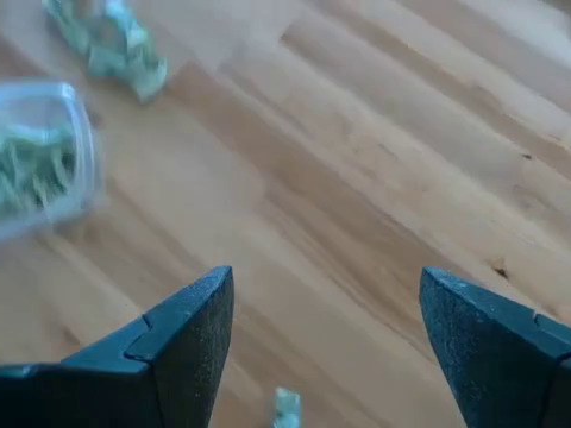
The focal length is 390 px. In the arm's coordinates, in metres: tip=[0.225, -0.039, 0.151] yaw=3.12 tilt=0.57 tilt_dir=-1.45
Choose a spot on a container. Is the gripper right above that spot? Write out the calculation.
Container: pixel (42, 105)
Spot straight below the gripper: (332, 288)
Offset right in the image ≈ -0.229 m
Offset up in the image ≈ 0.144 m
Image right, in the arm's axes = (cos(yaw), sin(yaw)) = (cos(3.12), sin(3.12)) = (-1.000, 0.022)
Image up, in the arm's axes = (-sin(yaw), cos(yaw)) = (-0.022, -1.000)
Move = offset right * image right + offset up * image up = -0.229 * (-1.000, 0.022) + 0.144 * (-0.022, -1.000) = (0.226, -0.149) m
Goal = tip + move = (0.225, -0.039) + (0.226, -0.149) = (0.451, -0.188) m
Distance to move = sqrt(0.226^2 + (-0.149)^2) = 0.271 m
Lined up (within 0.02 m)? 0.271 >= 0.02, so no
